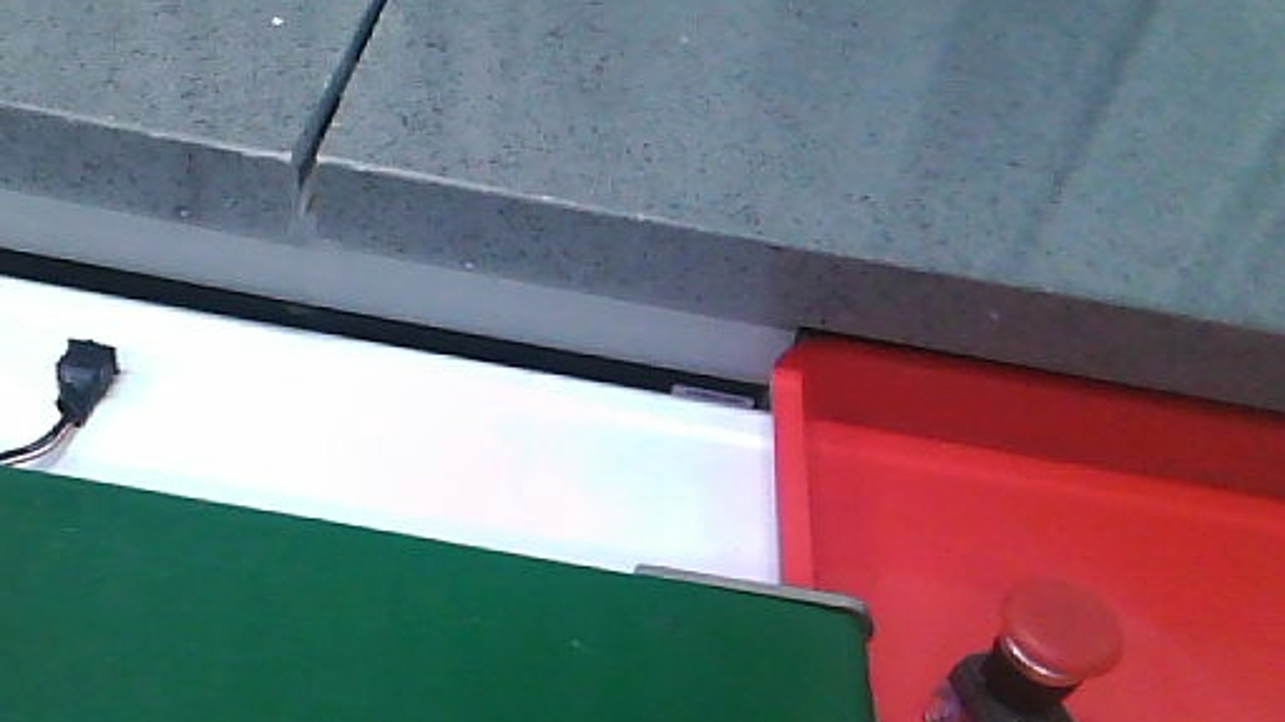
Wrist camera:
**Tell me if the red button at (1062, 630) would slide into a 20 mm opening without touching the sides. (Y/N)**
N.

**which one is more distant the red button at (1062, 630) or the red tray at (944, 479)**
The red tray.

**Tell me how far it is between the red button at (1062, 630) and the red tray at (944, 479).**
It comes to 16.7 cm.

